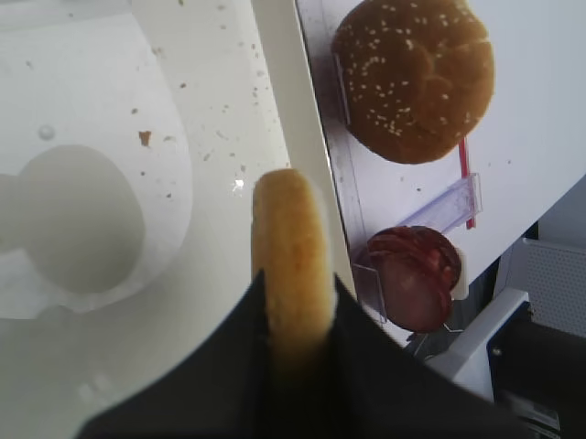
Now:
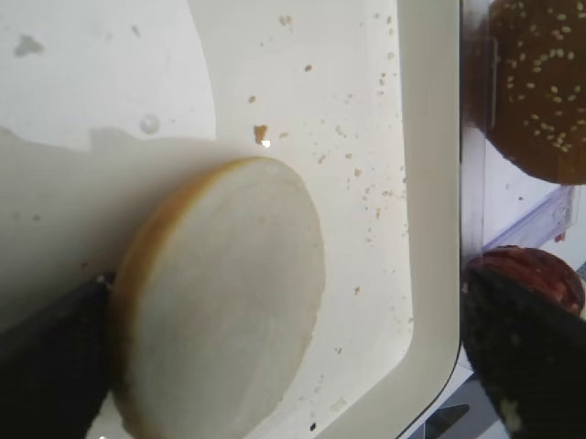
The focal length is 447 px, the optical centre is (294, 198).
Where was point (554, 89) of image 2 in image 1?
[378, 87]
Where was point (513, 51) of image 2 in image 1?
[349, 62]
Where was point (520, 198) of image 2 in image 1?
[418, 189]
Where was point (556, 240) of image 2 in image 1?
[467, 226]
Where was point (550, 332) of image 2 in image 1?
on the gripper
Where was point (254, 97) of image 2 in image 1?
[136, 109]
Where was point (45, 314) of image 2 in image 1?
on the gripper
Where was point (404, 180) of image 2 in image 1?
hidden
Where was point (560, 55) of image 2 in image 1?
[376, 60]
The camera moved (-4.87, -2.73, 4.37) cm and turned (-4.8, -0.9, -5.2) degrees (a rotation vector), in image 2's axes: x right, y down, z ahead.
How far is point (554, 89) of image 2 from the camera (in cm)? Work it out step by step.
Match in image 1: (378, 87)
Lens distortion: small
Corrected for the turn = (378, 87) rotated by (4.8, 0.9, 5.2) degrees = (399, 55)
Disparity in x = 399 − 554 = -155 px
Pixels from centre = 399 − 294 = 105 px
Depth = (focal length × move right − pixels from centre × move ahead) ÷ disparity = (447 × (-4.87) − 105 × 4.37) ÷ (-155) = (-2176.89 − 458.85) ÷ (-155) = -2635.74 ÷ (-155) = 17.0 cm
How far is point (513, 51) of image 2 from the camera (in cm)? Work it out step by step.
Match in image 1: (349, 62)
Lens distortion: small
Corrected for the turn = (349, 62) rotated by (4.8, 0.9, 5.2) degrees = (372, 26)
Disparity in x = 372 − 513 = -141 px
Pixels from centre = 372 − 294 = 78 px
Depth = (focal length × move right − pixels from centre × move ahead) ÷ disparity = (447 × (-4.87) − 78 × 4.37) ÷ (-141) = (-2176.89 − 340.86) ÷ (-141) = -2517.75 ÷ (-141) = 17.9 cm
